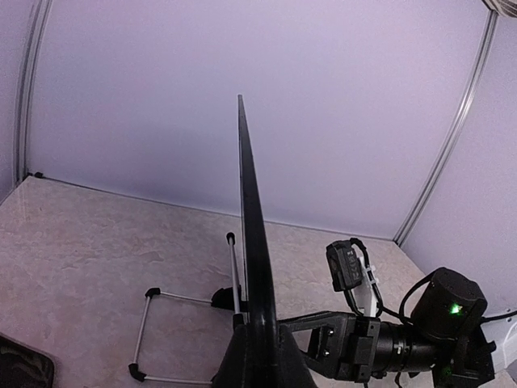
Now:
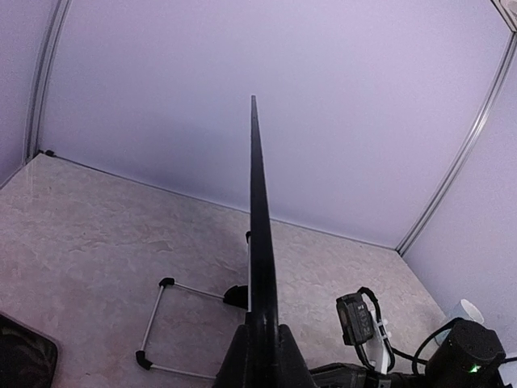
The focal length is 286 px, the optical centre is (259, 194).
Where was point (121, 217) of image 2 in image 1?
[111, 231]
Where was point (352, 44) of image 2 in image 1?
[327, 38]
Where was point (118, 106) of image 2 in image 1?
[100, 122]
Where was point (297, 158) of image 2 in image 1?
[283, 158]
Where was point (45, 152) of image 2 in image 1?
[34, 174]
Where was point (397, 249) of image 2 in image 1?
[395, 239]
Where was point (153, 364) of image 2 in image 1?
[146, 376]
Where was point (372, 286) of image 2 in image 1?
hidden
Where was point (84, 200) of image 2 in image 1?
[74, 218]
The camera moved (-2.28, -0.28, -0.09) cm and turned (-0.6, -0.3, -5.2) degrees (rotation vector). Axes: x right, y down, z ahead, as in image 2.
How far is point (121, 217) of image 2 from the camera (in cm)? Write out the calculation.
Match in image 1: (111, 231)
Lens distortion: too large to triangulate
Depth ≈ 48.8 cm
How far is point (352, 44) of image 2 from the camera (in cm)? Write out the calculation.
Match in image 1: (327, 38)
Lens distortion: too large to triangulate
Depth ≈ 58.6 cm
